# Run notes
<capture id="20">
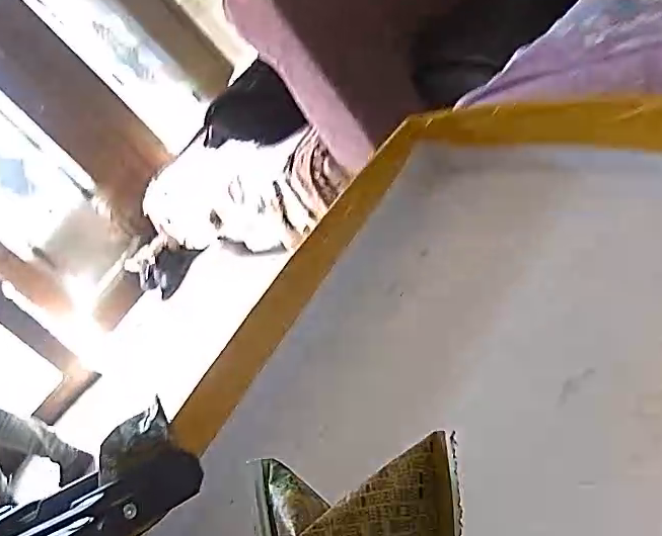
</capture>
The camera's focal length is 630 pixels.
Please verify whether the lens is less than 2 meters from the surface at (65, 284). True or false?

False

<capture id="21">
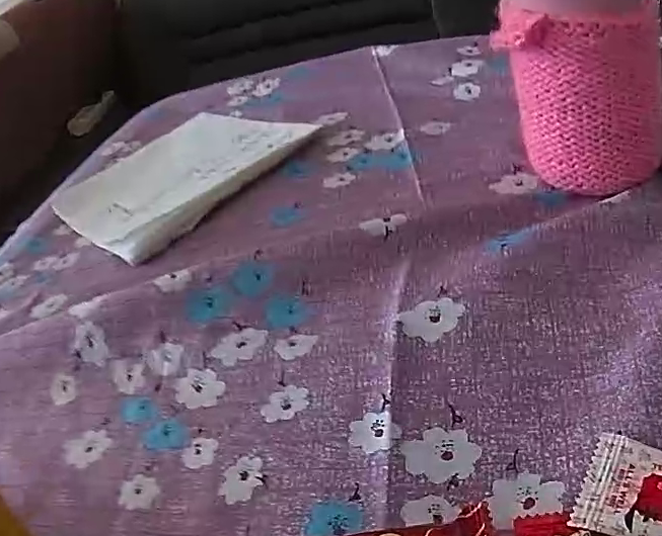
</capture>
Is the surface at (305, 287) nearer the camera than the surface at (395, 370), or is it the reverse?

The surface at (395, 370)

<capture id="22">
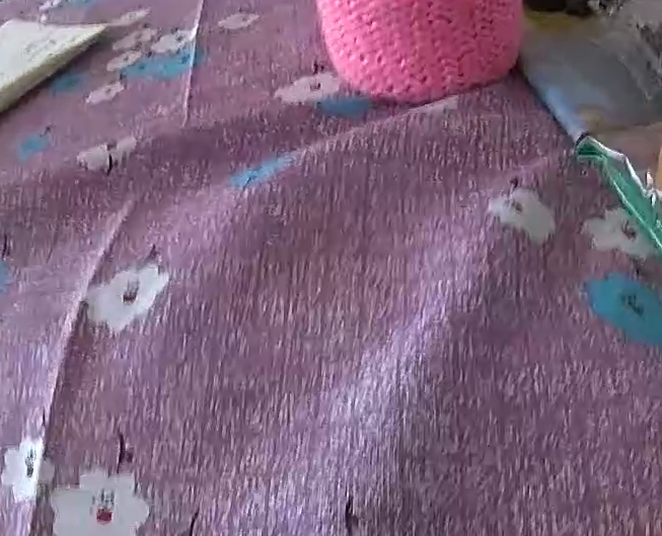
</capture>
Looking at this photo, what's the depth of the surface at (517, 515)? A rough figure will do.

0.1 meters

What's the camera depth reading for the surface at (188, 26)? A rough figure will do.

0.3 meters

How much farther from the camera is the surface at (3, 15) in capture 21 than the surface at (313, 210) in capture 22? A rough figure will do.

1.2 meters

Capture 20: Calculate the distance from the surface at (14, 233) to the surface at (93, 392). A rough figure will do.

0.9 meters

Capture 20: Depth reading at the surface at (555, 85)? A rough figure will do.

0.4 meters

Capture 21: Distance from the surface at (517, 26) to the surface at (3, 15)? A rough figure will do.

1.6 meters

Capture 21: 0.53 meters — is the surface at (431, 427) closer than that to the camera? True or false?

True

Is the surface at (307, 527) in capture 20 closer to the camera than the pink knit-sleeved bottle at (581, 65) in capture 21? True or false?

True

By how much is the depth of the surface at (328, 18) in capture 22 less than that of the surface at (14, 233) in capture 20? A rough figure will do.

2.5 meters

